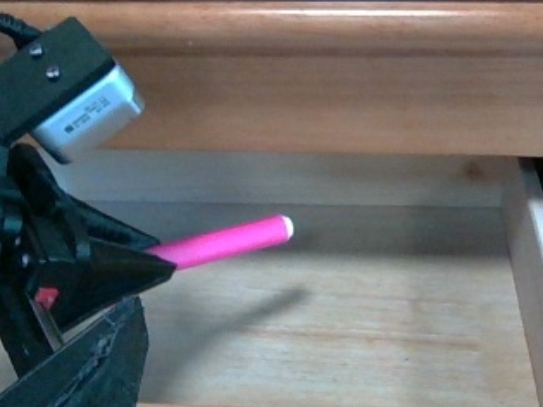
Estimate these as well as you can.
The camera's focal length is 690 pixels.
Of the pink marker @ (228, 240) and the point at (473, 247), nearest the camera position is the pink marker @ (228, 240).
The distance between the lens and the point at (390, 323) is 41.8 cm.
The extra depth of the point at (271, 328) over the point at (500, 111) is 8.0 cm.
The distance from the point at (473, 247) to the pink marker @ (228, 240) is 19.4 cm.
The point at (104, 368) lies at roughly 9.2 cm from the camera.
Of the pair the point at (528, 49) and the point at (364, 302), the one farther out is the point at (364, 302).
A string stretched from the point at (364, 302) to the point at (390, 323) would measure 2.4 cm.
